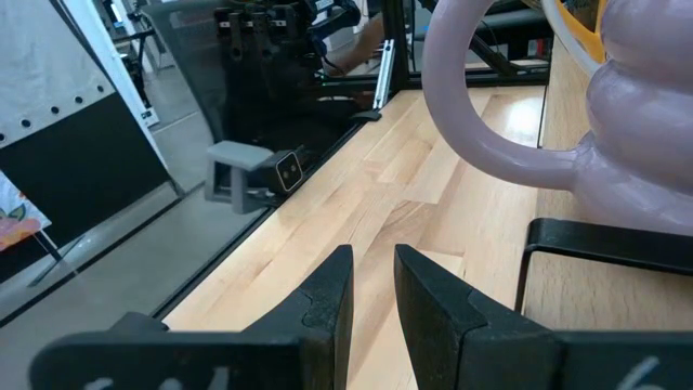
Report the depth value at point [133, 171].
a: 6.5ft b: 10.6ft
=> a: 6.5ft
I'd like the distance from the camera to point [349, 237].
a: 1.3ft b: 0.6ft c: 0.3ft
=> a: 1.3ft
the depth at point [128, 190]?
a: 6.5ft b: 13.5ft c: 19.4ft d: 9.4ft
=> a: 6.5ft
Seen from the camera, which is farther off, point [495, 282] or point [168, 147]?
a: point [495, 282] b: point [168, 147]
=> b: point [168, 147]
